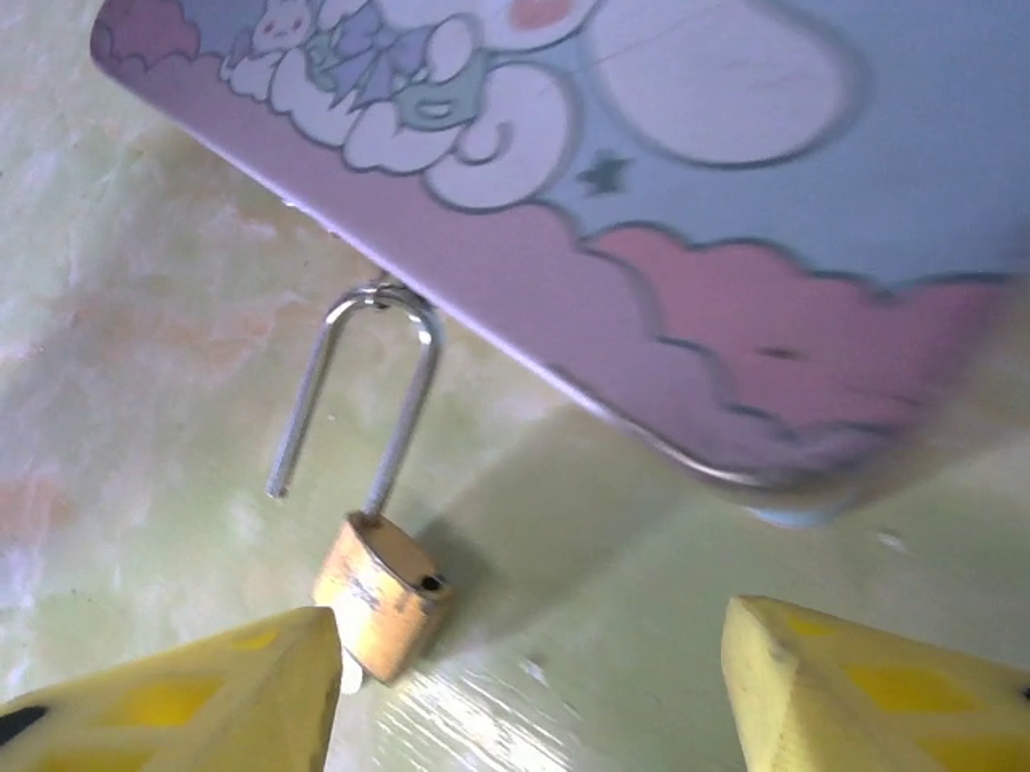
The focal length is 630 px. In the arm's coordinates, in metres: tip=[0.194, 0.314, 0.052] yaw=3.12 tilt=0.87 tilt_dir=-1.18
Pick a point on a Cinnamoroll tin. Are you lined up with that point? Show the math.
Cinnamoroll tin: at (773, 209)
Spot straight below the gripper: (617, 625)
Error right in the picture ≈ 0.042 m
Error up in the picture ≈ 0.039 m
Picture right, in the arm's axes = (cos(yaw), sin(yaw)) = (cos(3.12), sin(3.12)) = (-1.000, 0.022)
Picture up, in the arm's axes = (-sin(yaw), cos(yaw)) = (-0.022, -1.000)
Move = error right * picture right + error up * picture up = 0.042 * (-1.000, 0.022) + 0.039 * (-0.022, -1.000) = (-0.043, -0.038) m
Target = tip + move = (0.194, 0.314) + (-0.043, -0.038) = (0.151, 0.276) m
Distance to move = sqrt((-0.043)^2 + (-0.038)^2) = 0.057 m
Lined up (within 0.02 m)? 0.057 >= 0.02, so no
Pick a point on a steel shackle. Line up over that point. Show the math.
Steel shackle: at (412, 418)
Spot straight below the gripper: (617, 625)
Error right in the picture ≈ -0.050 m
Error up in the picture ≈ 0.050 m
Picture right, in the arm's axes = (cos(yaw), sin(yaw)) = (cos(3.12), sin(3.12)) = (-1.000, 0.022)
Picture up, in the arm's axes = (-sin(yaw), cos(yaw)) = (-0.022, -1.000)
Move = error right * picture right + error up * picture up = -0.050 * (-1.000, 0.022) + 0.050 * (-0.022, -1.000) = (0.049, -0.051) m
Target = tip + move = (0.194, 0.314) + (0.049, -0.051) = (0.243, 0.263) m
Distance to move = sqrt(0.049^2 + (-0.051)^2) = 0.071 m
Lined up to begin with (within 0.02 m)? 0.071 >= 0.02, so no
